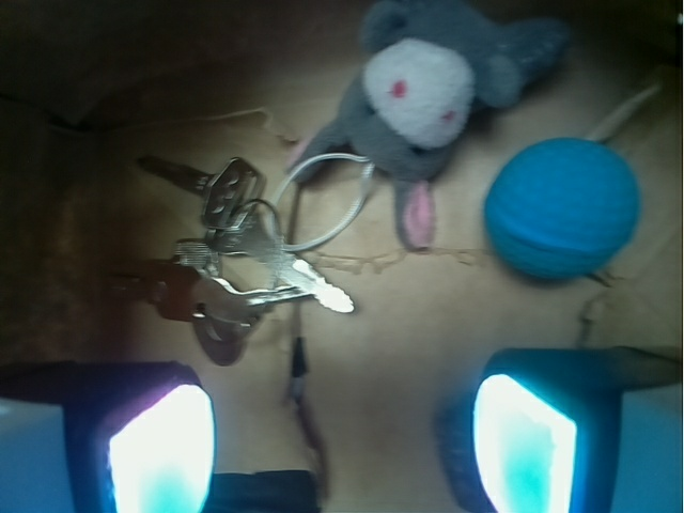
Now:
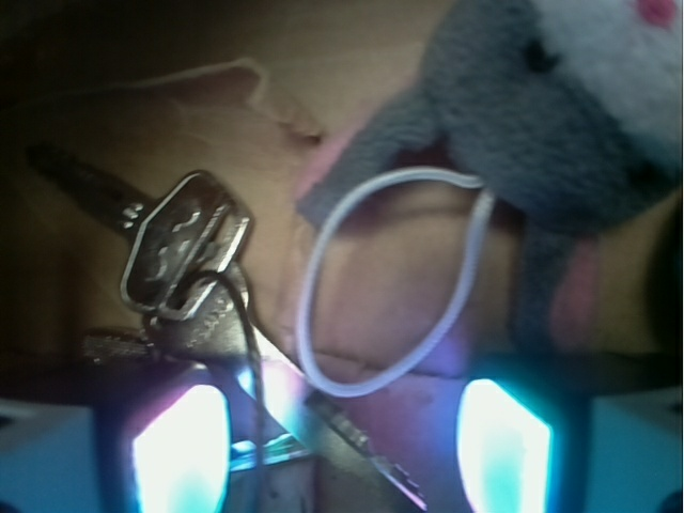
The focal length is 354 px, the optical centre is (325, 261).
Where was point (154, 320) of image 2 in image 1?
[214, 232]
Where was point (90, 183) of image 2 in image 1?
[177, 168]
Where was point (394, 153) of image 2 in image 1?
[327, 147]
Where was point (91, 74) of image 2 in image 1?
[176, 109]
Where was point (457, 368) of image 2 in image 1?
[367, 251]
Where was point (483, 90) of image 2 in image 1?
[357, 121]
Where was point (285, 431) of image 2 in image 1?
[283, 283]
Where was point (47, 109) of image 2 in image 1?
[148, 127]
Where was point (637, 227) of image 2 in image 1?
[452, 179]
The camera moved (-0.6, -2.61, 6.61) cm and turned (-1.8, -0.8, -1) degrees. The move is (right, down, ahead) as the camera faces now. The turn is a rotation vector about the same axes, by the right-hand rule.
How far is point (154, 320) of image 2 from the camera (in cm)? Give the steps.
In image 1: (214, 232)
Lens distortion: small
Without the rotation = (214, 232) rotated by (1.8, 0.8, 1) degrees = (220, 219)
Disparity in y = 219 - 320 = -101 px
Pixels from centre = 219 - 261 = -42 px
Depth = (focal length * move down - pixels from centre * move ahead) / disparity = (354 * (-2.61) - (-42) * 6.61) / (-101) = (-923.94 - (-277.62)) / (-101) = -646.32 / (-101) = 6.4 cm
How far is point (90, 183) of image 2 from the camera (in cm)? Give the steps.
In image 1: (177, 168)
Lens distortion: too large to triangulate
Depth ≈ 7.4 cm
